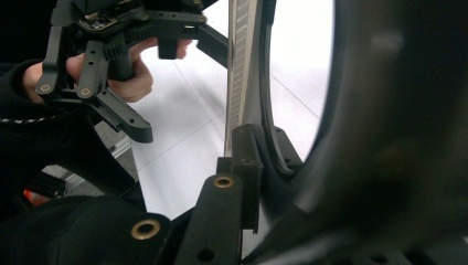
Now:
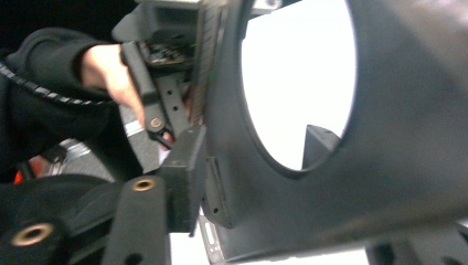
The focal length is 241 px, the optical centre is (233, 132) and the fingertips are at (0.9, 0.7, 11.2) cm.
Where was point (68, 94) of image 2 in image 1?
[21, 116]
